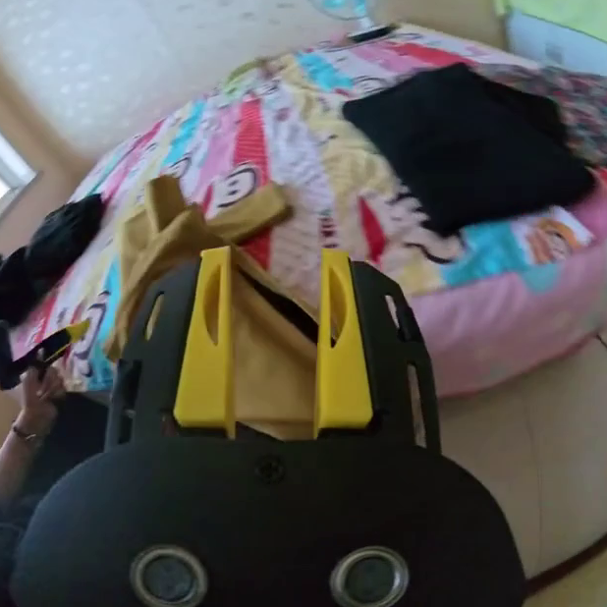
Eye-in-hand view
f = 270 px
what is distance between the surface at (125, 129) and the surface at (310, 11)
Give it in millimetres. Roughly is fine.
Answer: about 1234 mm
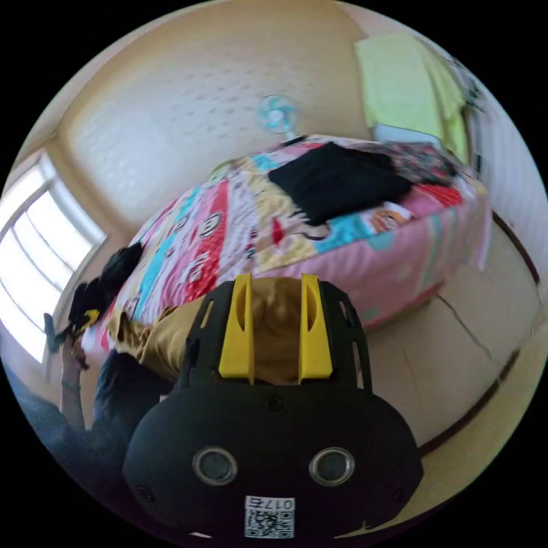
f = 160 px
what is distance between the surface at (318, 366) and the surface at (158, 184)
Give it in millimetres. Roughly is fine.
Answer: about 1823 mm
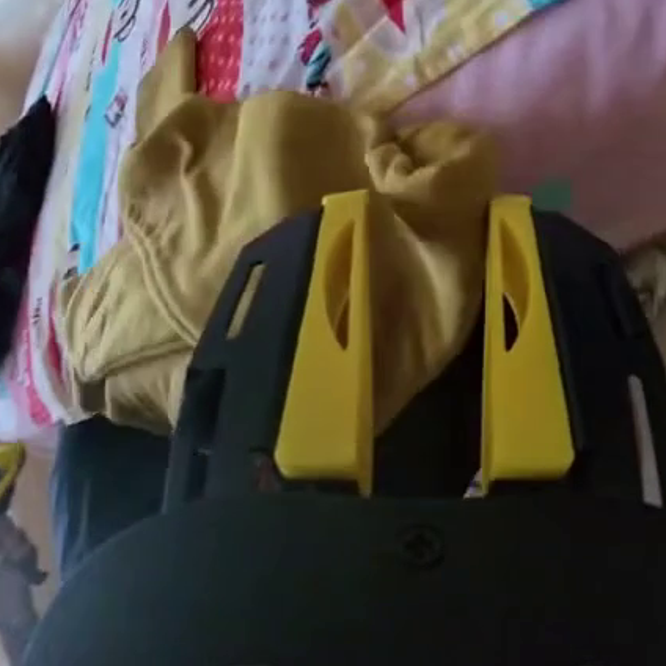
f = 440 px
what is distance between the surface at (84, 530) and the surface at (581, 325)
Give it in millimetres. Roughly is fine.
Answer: about 599 mm
